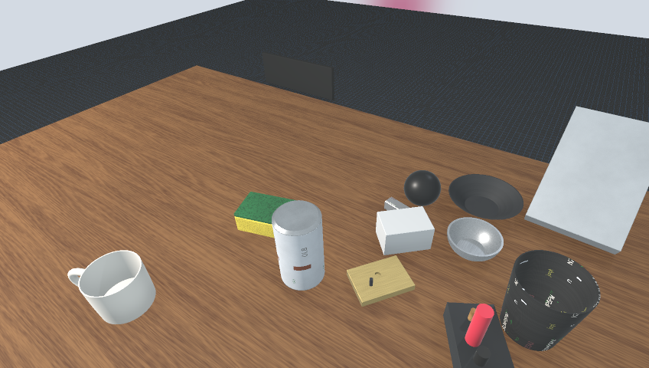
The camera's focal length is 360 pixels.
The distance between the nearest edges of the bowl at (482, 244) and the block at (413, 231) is 22 mm.
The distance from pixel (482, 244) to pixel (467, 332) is 191 mm.
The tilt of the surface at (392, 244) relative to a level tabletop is 90°.
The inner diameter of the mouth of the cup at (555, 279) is 84 mm.
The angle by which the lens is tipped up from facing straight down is 51°.
